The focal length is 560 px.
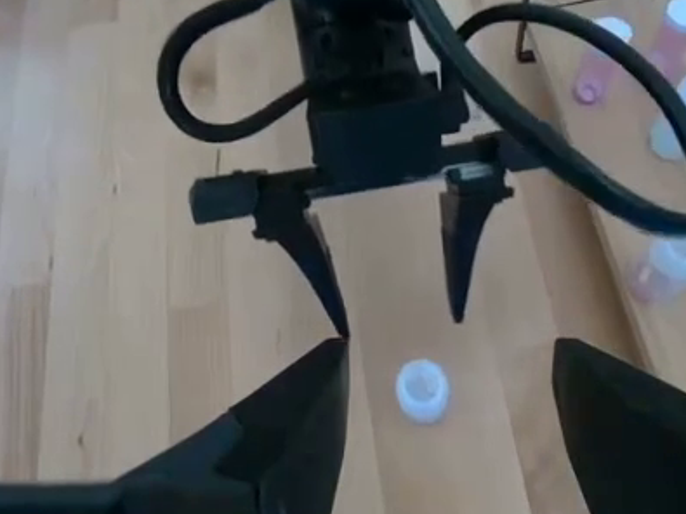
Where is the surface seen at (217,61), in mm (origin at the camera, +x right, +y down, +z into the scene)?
(-114, -180, 532)

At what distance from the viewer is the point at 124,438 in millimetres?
413

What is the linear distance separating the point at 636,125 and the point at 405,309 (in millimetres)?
216

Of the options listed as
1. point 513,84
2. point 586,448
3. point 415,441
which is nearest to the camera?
point 586,448

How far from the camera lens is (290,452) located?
0.064 metres

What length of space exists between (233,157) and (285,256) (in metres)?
0.106

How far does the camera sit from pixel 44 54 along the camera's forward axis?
0.567m

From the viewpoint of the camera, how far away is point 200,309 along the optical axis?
17.34 inches

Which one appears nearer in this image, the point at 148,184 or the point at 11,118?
the point at 148,184

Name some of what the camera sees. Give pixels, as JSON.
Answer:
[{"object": "thick black cable", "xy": [606, 144]}]

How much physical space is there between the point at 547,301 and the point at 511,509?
0.145 metres

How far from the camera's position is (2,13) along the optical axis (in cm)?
59.8

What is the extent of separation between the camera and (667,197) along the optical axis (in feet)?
1.201

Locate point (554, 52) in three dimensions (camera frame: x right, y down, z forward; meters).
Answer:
(0.166, -0.160, 0.425)

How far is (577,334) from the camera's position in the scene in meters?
0.386

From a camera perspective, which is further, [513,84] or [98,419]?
[513,84]

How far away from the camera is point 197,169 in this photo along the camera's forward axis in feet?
1.607

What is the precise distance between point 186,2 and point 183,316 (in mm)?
322
